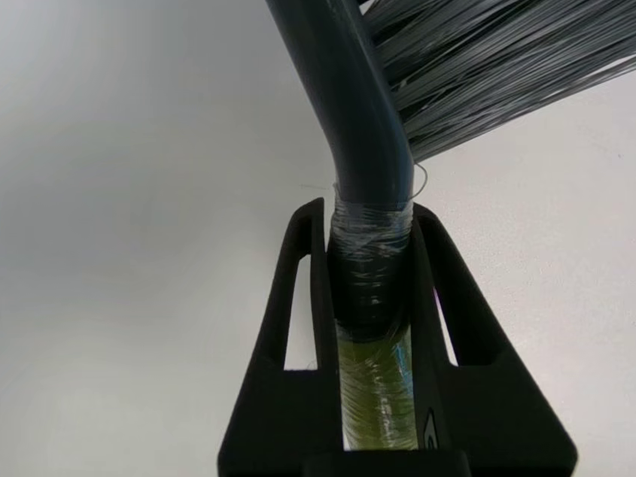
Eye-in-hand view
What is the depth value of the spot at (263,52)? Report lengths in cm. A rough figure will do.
roughly 22 centimeters

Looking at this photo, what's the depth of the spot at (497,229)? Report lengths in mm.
roughly 217 millimeters

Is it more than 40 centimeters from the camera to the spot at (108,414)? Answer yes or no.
no

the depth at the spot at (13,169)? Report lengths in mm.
roughly 229 millimeters

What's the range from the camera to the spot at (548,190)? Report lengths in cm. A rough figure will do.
roughly 22 centimeters

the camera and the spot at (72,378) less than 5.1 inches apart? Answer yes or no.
no

